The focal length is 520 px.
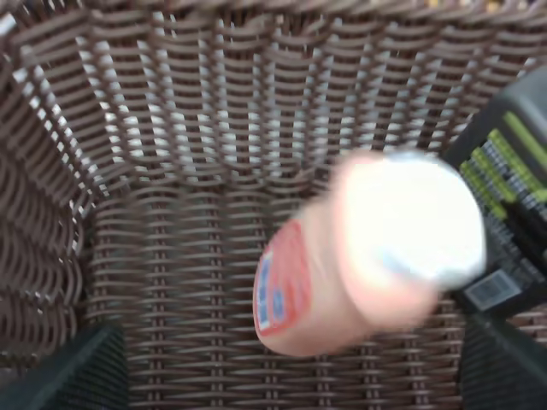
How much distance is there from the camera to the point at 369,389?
0.24m

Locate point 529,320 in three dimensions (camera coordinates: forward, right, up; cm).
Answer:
(26.3, 12.6, -5.7)

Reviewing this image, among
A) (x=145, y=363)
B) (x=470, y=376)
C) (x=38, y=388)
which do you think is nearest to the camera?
(x=38, y=388)

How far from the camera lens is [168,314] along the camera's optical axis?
0.763ft

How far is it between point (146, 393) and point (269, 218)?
9.9cm

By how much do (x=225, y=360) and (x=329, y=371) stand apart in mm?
48

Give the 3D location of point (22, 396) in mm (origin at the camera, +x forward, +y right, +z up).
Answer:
(86, -42, -31)

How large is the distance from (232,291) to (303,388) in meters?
0.05

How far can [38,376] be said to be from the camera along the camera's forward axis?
3.63 inches

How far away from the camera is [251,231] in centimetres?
25.9

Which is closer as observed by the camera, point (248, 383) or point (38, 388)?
point (38, 388)

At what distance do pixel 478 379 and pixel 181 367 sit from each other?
0.14 meters

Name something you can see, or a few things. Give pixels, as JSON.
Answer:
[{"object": "pink bottle", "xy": [359, 257]}]

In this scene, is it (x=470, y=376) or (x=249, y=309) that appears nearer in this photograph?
(x=470, y=376)

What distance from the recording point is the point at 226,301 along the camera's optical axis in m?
0.24

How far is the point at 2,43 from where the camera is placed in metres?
0.19

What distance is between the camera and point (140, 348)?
224 mm

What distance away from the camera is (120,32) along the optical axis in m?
0.20
